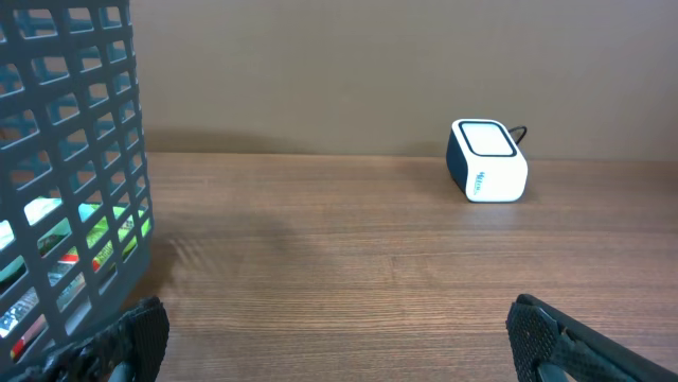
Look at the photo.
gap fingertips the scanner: 44.2 cm.
